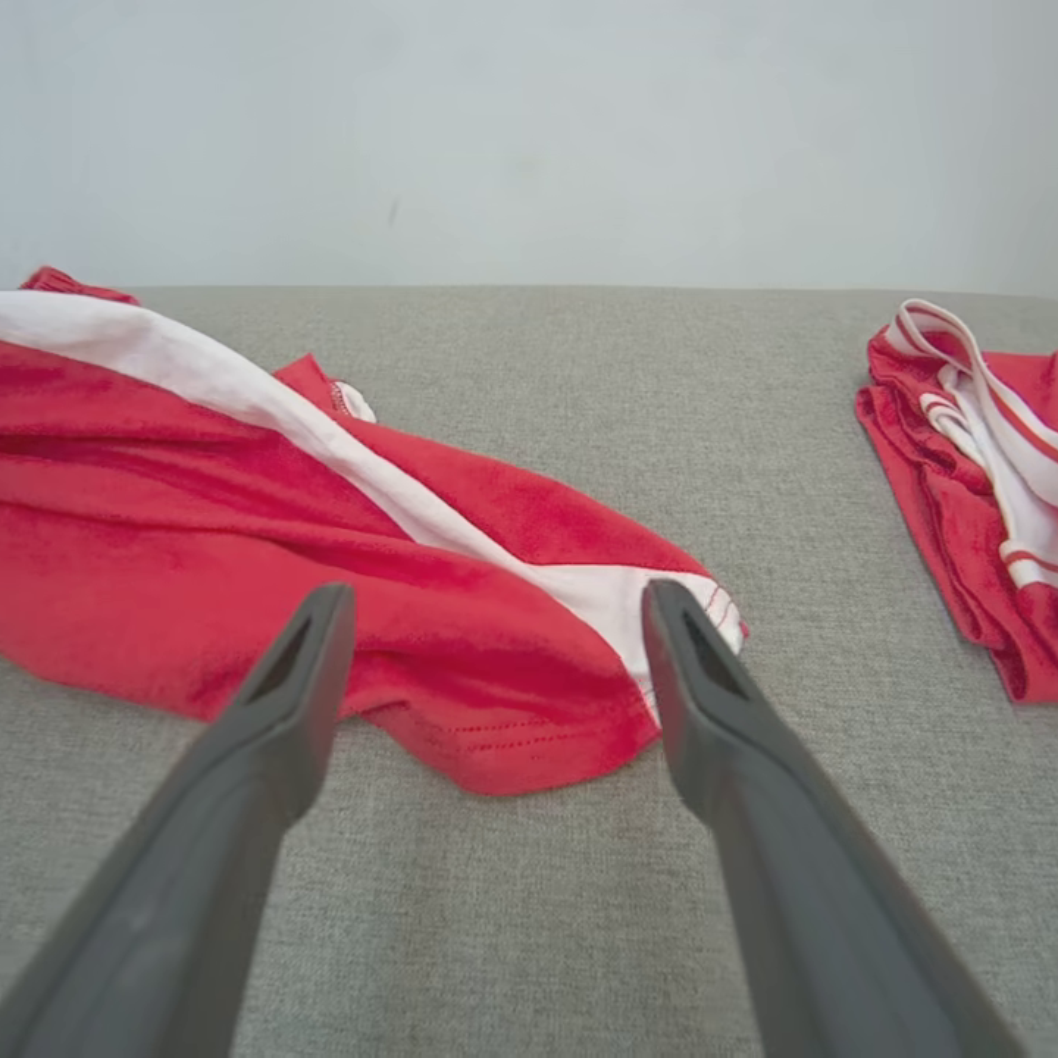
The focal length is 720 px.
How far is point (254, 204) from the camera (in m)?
0.582
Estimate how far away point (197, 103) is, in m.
0.536
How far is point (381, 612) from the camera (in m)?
0.191
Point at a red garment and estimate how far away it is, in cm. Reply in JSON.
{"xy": [100, 490], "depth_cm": 22.0}
